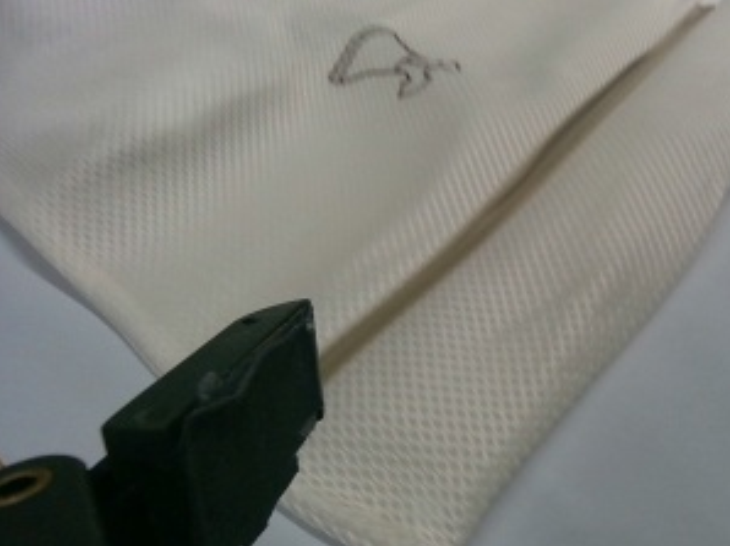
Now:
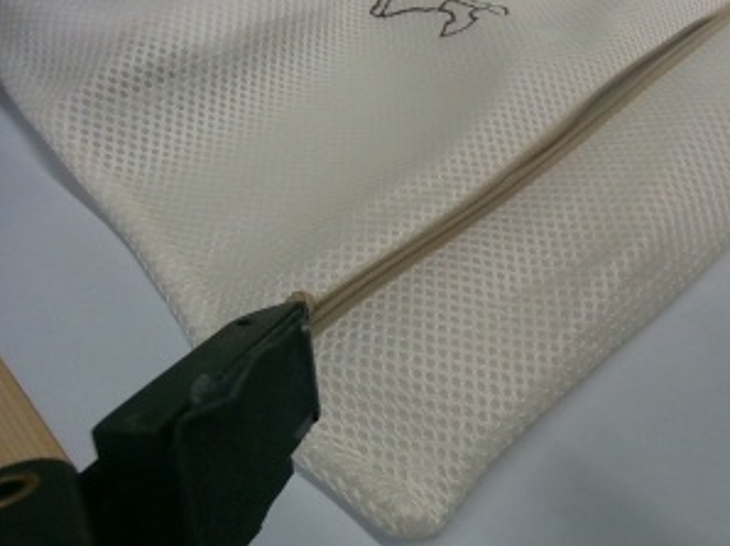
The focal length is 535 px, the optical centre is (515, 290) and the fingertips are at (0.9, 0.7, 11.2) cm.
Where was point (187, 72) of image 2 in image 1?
[158, 155]
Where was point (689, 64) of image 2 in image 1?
[633, 100]
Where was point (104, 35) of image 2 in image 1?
[74, 129]
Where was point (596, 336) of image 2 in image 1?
[577, 366]
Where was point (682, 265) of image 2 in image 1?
[648, 290]
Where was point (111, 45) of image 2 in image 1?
[82, 137]
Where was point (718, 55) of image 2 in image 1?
[658, 88]
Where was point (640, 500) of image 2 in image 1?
[637, 518]
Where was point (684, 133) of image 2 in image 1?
[635, 166]
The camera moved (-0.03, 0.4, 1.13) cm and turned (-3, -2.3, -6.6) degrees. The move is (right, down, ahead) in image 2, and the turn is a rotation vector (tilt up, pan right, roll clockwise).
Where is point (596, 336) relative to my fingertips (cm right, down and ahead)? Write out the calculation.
Match in image 1: (577, 366)
Lens distortion: small, but there's too little parallax to triangulate reliably
Estimated depth ≈ 16.7 cm
Right of the camera = (x - centre x) * depth / focal length = (596 - 515) * 16.7 / 535 = 2.5 cm
Down from the camera = (y - centre y) * depth / focal length = (336 - 290) * 16.7 / 535 = 1.4 cm
Offset = (right, down, depth) - fingertips = (2.5, 1.4, 16.7) - (0.9, 0.7, 11.2) = (1.6, 0.7, 5.5) cm
Between the fingers? no
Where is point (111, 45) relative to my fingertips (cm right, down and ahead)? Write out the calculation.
Match in image 1: (82, 137)
Lens distortion: small
Without the rotation = (82, 137) rotated by (3, 2.3, 6.6) degrees = (130, 64)
Disparity in x = 130 - 111 = 19 px
Pixels from centre = 130 - 515 = -385 px
Depth = (focal length * move right - pixels from centre * move ahead) / disparity = (535 * (-0.03) - (-385) * 1.13) / 19 = (-16.05 - (-435.05)) / 19 = 419 / 19 = 22.1 cm
Right of the camera ≈ -16.9 cm
Down from the camera ≈ -10.3 cm
Offset = (right, down, depth) - fingertips = (-16.9, -10.3, 22.1) - (0.9, 0.7, 11.2) = (-17.8, -11.0, 10.9) cm
Between the fingers? no
